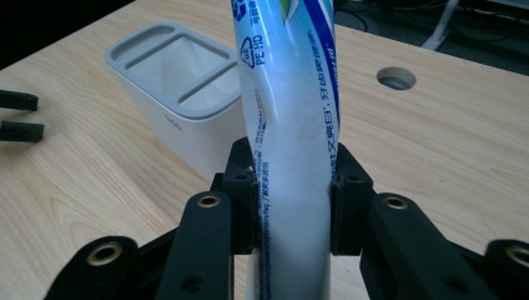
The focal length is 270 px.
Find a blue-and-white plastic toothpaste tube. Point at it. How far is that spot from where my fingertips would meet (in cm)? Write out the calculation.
Where the fingertips would meet: pixel (285, 165), depth ≈ 11.2 cm
Blue-and-white plastic toothpaste tube: pixel (283, 28), depth ≈ 7.4 cm
Forward = object depth − fingertip depth = 7.4 − 11.2 = -3.8 cm
Right of the fingertips ≈ -0.3 cm
Down from the fingertips ≈ -4.0 cm
Distance = √(forward² + right² + down²) = √((-3.8)² + (-0.3)² + (-4.0)²) = 5.5 cm
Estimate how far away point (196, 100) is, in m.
0.211
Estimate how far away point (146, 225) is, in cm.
26.3
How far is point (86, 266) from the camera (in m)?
0.055
